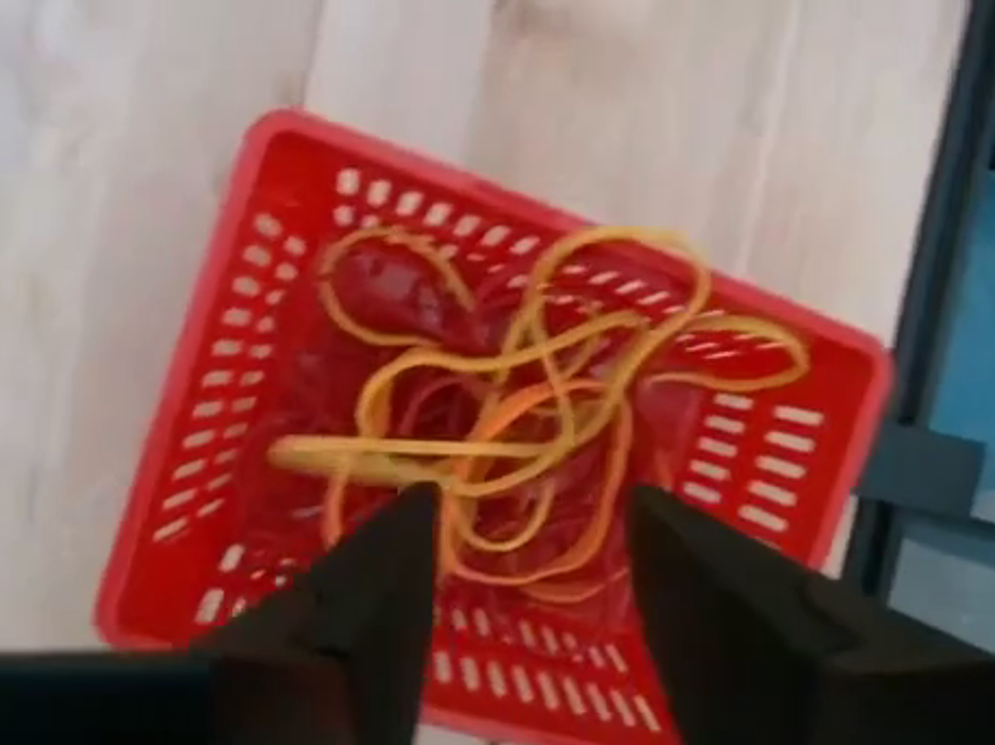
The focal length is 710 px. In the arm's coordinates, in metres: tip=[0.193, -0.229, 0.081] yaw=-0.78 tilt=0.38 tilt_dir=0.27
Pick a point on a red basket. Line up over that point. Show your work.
Red basket: at (207, 541)
Where the gripper would land: (459, 466)
Error right in the image ~ -0.062 m
Error up in the image ~ -0.017 m
Image right, in the arm's axes = (cos(yaw), sin(yaw)) = (cos(-0.78), sin(-0.78)) = (0.711, -0.703)
Image up, in the arm's axes = (-sin(yaw), cos(yaw)) = (0.703, 0.711)
Move = error right * image right + error up * image up = -0.062 * (0.711, -0.703) + (-0.017) * (0.703, 0.711) = (-0.056, 0.031) m
Target = tip + move = (0.193, -0.229) + (-0.056, 0.031) = (0.137, -0.198) m
Distance to move = sqrt((-0.056)**2 + 0.031**2) = 0.064 m
Lined up before the move (within 0.02 m)? 0.064 >= 0.02, so no
